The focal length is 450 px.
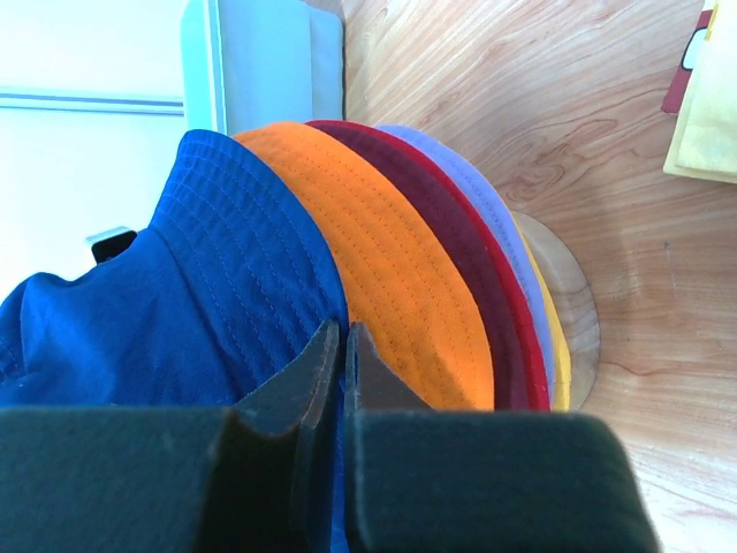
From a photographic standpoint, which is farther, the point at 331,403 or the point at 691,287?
the point at 691,287

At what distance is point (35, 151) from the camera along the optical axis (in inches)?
31.61

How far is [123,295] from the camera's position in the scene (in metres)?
0.17

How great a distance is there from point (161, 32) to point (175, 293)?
873 millimetres

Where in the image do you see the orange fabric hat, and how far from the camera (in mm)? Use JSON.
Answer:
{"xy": [399, 259], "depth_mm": 163}

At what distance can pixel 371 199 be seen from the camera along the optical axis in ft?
0.56

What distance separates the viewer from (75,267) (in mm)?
820

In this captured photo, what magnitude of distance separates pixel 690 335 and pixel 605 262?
0.05 meters

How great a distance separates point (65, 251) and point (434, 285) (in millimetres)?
870

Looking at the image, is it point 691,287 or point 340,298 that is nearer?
point 340,298

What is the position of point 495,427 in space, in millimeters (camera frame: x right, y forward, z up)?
(10, 33, -11)

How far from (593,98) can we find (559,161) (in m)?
0.04

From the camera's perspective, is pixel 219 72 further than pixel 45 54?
No

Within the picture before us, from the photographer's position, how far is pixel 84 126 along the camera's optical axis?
0.84 metres

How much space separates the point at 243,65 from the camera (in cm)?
41.3

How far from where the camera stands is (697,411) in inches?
8.13

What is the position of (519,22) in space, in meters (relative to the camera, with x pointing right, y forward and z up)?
(0.095, 0.272, 0.154)

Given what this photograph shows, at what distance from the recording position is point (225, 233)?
0.17 meters
